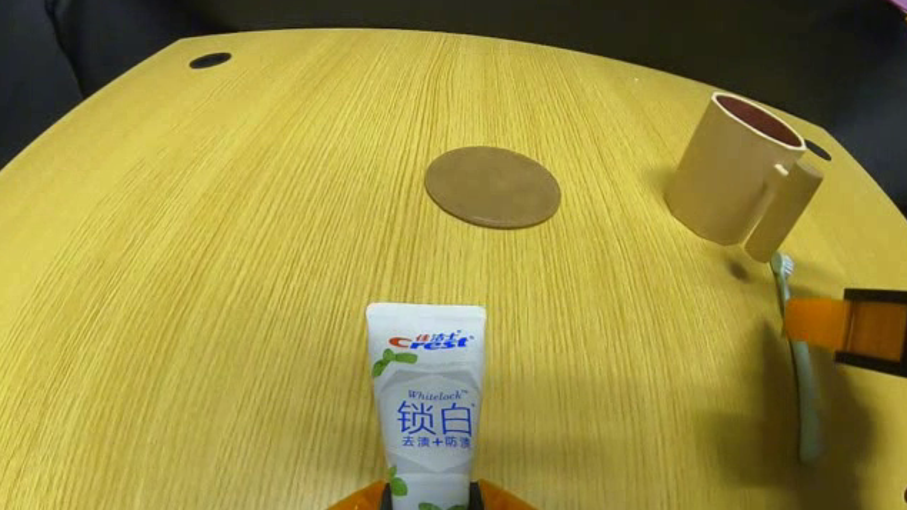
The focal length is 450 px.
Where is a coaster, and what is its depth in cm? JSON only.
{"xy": [493, 187], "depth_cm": 26.9}
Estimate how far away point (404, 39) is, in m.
0.454
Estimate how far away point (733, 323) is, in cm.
21.9
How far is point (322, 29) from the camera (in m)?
0.475
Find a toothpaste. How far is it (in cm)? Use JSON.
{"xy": [426, 453], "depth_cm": 12.3}
